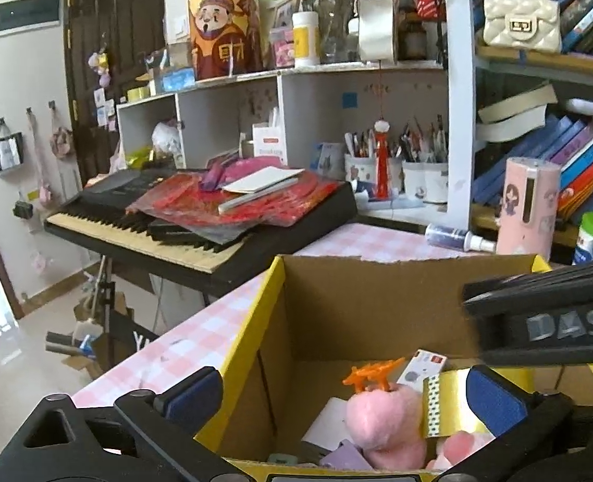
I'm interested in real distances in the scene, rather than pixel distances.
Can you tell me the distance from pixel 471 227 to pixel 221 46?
70.7cm

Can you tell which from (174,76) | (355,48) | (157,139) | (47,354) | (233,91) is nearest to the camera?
(355,48)

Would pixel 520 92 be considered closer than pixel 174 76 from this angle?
Yes

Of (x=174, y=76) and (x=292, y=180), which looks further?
(x=174, y=76)

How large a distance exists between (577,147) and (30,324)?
2649 millimetres

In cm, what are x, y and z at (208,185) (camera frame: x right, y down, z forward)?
(-18.7, -11.7, 80.4)

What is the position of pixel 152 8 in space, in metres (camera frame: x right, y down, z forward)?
(-0.638, -0.993, 1.368)

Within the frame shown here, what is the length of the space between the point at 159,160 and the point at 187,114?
263 millimetres

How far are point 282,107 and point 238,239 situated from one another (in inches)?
14.18

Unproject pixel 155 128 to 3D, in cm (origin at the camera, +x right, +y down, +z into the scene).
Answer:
(-51.8, -41.2, 131.4)

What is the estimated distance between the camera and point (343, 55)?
0.78 metres

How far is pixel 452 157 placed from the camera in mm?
587

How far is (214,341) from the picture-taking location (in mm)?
435

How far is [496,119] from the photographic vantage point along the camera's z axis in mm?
568

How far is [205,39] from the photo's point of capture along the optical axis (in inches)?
33.41

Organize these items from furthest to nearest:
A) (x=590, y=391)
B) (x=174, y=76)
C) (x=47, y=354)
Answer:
(x=47, y=354) > (x=174, y=76) > (x=590, y=391)

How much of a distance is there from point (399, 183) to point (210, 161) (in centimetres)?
57.4

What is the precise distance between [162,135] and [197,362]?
107.4 centimetres

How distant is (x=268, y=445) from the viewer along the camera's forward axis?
27.3 centimetres

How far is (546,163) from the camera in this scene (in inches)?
18.47

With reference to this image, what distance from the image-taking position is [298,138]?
0.90m

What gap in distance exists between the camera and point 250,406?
0.796ft

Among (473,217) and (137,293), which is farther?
(137,293)
